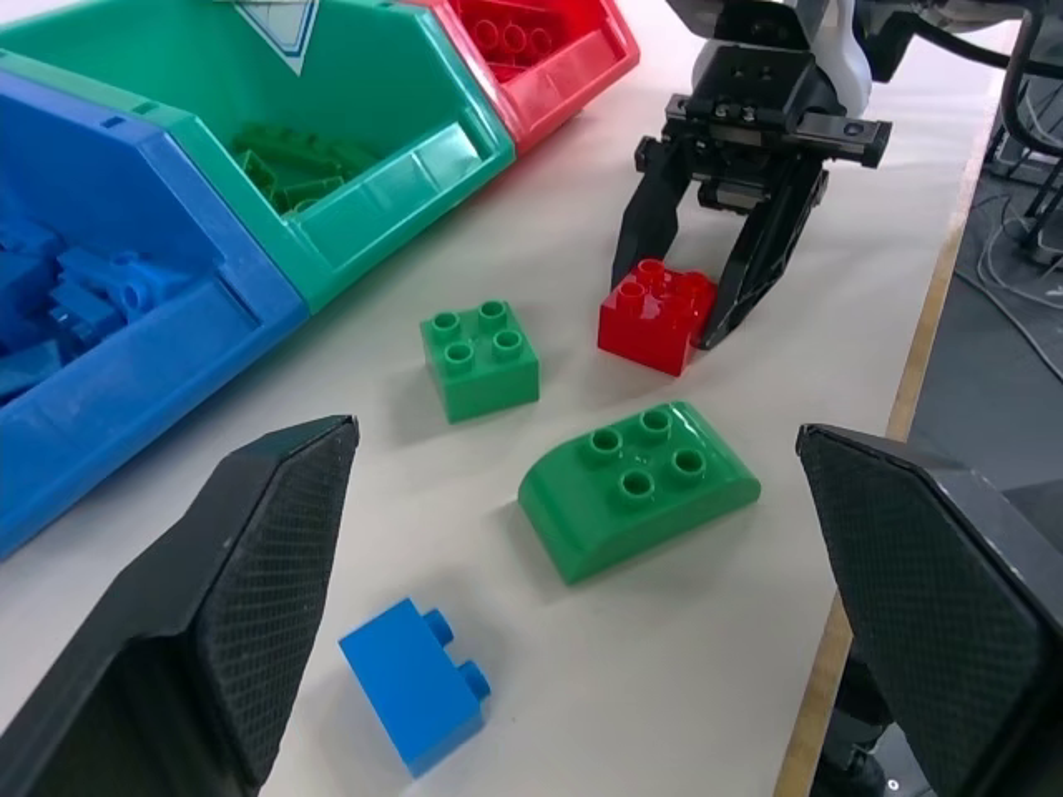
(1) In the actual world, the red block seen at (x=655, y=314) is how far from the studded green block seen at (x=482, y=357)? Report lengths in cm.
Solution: Best guess: 5.8 centimetres.
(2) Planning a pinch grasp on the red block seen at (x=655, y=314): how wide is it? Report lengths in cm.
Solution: Maybe 3.2 centimetres.
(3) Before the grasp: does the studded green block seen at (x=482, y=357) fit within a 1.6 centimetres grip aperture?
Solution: no
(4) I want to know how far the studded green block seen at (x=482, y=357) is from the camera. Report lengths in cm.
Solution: I'd say 20.7 centimetres.
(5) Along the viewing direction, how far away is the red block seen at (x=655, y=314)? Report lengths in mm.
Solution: Looks like 212 millimetres.
